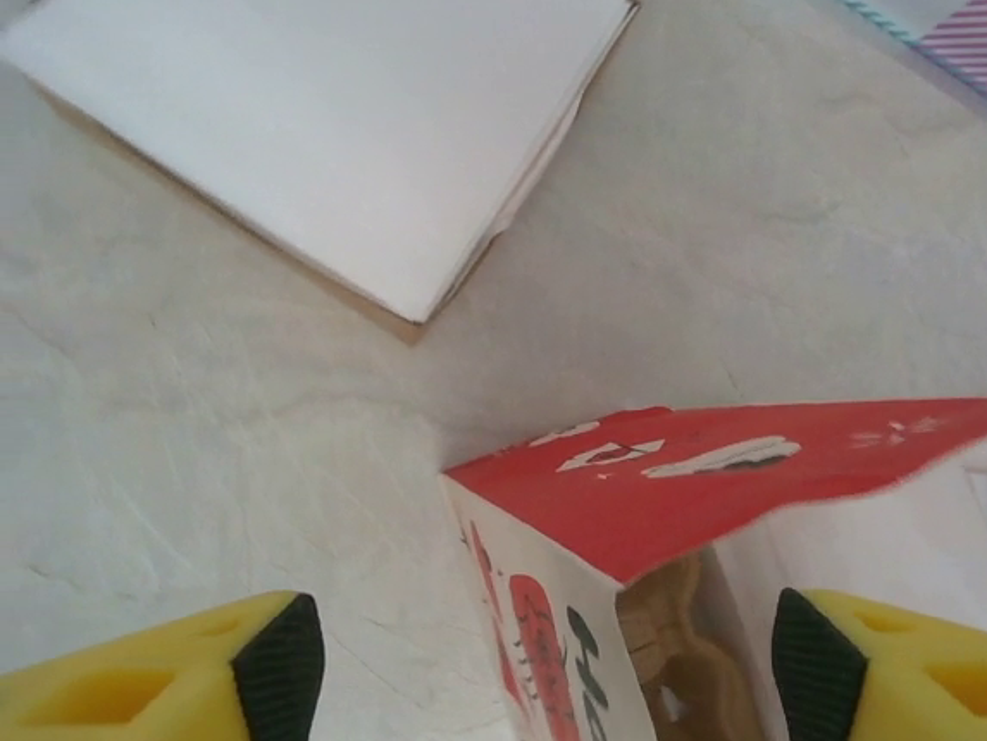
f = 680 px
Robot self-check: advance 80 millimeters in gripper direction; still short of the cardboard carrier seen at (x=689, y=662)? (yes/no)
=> yes
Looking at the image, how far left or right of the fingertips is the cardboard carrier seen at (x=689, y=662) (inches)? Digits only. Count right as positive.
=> +2.9
